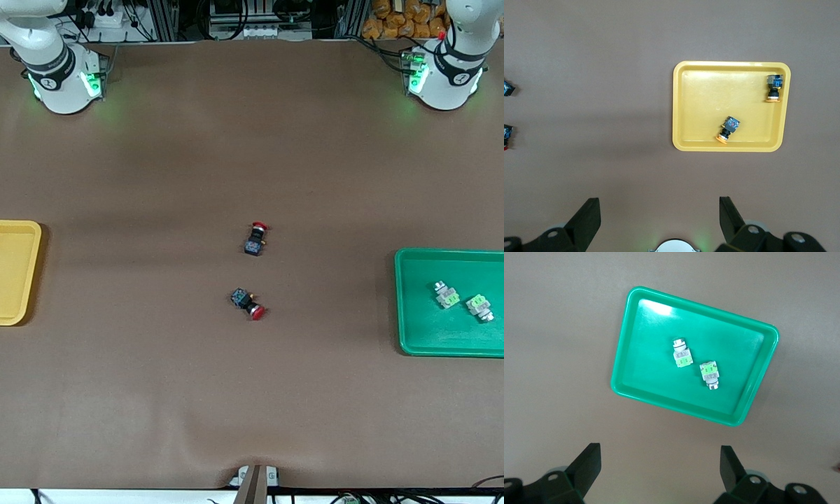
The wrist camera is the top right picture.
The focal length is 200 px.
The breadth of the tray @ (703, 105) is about 33.6 cm.
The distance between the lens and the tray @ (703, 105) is 61.5 cm.
